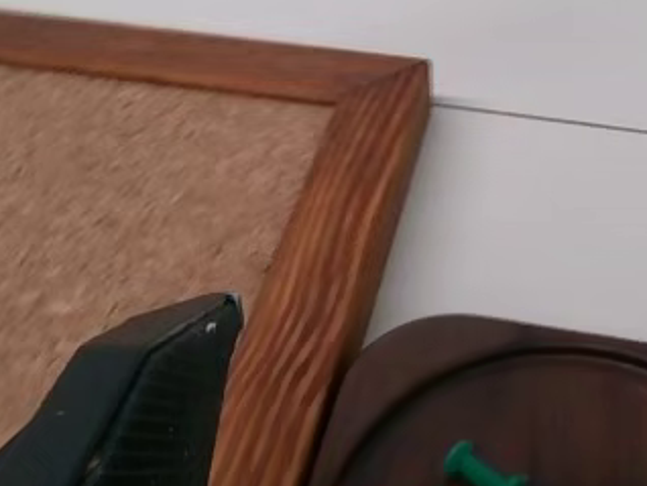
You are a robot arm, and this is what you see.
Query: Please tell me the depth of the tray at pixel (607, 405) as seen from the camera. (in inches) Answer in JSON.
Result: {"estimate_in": 5.4}
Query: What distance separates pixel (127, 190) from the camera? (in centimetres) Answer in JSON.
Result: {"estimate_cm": 18.1}
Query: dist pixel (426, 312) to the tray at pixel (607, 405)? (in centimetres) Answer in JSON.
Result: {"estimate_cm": 4.1}
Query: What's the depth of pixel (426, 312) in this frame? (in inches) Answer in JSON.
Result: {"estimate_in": 6.4}
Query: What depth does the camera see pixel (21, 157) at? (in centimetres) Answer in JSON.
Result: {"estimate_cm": 19.1}
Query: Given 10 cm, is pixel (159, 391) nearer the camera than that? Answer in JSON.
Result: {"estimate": true}
